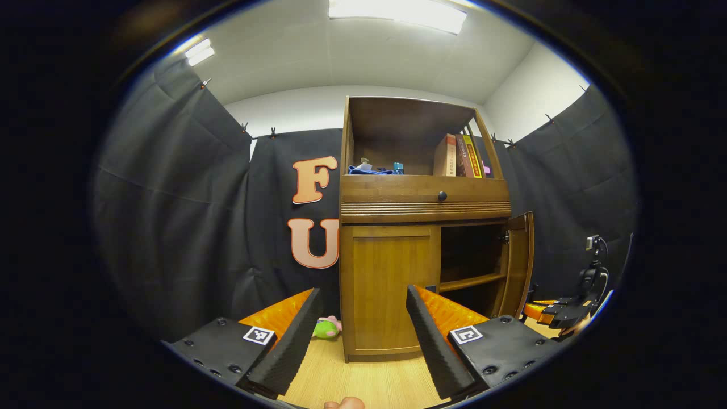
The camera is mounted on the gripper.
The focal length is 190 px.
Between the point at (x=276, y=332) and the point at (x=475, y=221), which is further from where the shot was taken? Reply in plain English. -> Looking at the point at (x=475, y=221) and the point at (x=276, y=332), the one further back is the point at (x=475, y=221).
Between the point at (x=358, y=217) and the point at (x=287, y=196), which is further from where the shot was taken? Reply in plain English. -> Looking at the point at (x=287, y=196) and the point at (x=358, y=217), the one further back is the point at (x=287, y=196).
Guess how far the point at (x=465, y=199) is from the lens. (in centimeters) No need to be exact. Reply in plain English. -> The scene depth at the point at (x=465, y=199) is 51 cm.
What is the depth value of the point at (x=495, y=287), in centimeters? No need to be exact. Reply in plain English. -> The point at (x=495, y=287) sits 51 cm from the camera.
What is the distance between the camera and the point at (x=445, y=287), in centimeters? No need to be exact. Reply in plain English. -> From the look of it, the point at (x=445, y=287) is 48 cm from the camera.
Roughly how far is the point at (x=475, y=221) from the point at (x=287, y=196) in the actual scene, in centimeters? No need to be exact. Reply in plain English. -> The point at (x=287, y=196) lies at a distance from the point at (x=475, y=221) of about 104 cm.
